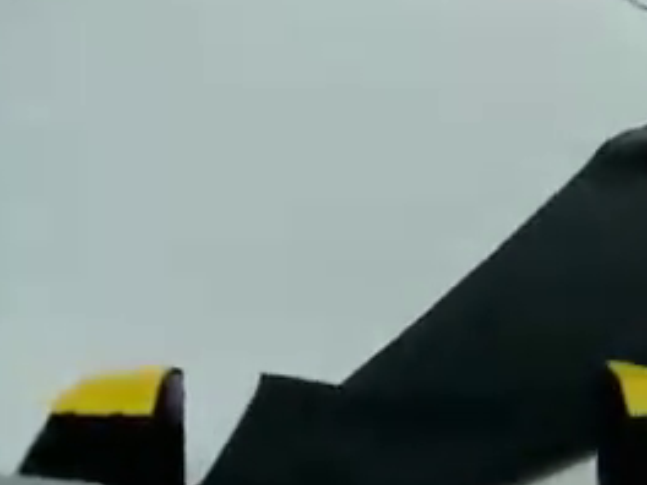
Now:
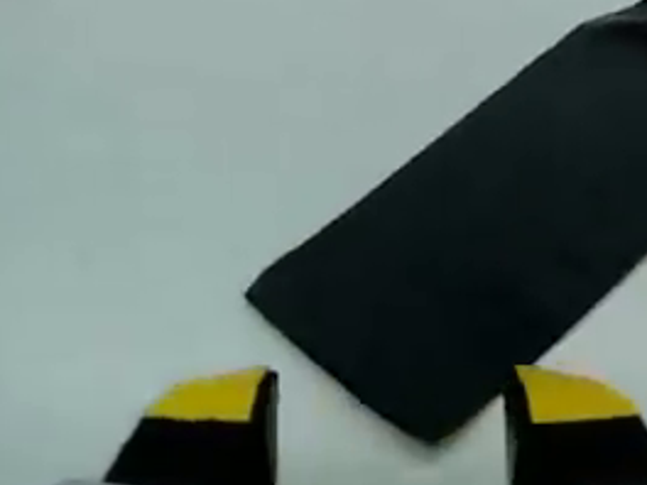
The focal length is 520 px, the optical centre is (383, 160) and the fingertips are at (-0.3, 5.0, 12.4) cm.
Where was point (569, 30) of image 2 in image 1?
[602, 146]
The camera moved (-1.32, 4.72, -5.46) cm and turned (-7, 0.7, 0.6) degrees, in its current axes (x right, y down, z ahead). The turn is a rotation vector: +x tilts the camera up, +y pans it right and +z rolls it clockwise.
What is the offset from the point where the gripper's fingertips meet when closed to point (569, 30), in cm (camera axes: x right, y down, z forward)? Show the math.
Same point in image 1: (602, 146)
Lens distortion: too large to triangulate
Depth by eye ≈ 30.5 cm
Right of the camera ≈ 11.7 cm
Down from the camera ≈ -8.2 cm
Offset = (right, down, depth) − fingertips = (11.7, -8.2, 30.5) − (-0.3, 5.0, 12.4) = (12.0, -13.2, 18.1) cm
Between the fingers? no
